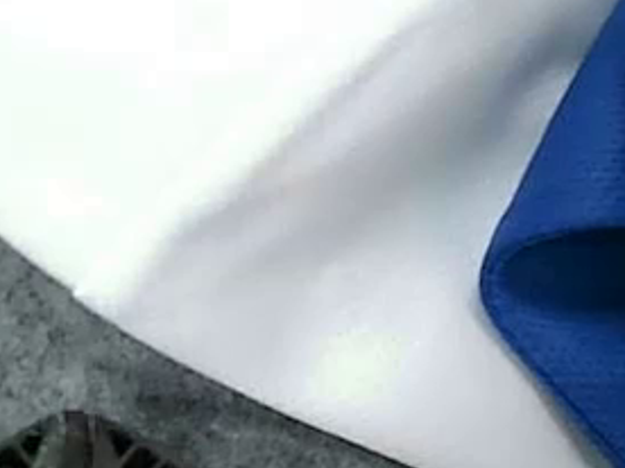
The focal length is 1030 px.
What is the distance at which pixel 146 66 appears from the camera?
0.145 metres

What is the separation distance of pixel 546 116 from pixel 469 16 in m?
0.021

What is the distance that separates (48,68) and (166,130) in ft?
0.062

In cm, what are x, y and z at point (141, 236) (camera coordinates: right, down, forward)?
(-2.3, 0.0, 13.7)

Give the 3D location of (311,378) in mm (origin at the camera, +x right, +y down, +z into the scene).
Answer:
(0, 20, 143)

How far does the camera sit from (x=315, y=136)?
142 mm

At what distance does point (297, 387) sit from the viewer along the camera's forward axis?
0.142 meters

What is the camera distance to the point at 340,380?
0.144 meters

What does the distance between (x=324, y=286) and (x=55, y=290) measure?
3.8 cm

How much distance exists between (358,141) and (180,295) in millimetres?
32

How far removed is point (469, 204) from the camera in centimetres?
15.4

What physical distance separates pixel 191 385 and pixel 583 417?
0.052 metres

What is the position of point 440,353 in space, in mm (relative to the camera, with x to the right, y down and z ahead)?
(17, 17, 147)

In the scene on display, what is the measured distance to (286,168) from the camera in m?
0.141

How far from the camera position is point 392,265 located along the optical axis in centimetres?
14.9

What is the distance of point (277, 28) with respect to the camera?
0.488ft

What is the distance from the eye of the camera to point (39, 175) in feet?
0.459

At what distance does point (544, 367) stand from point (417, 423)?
0.060 feet
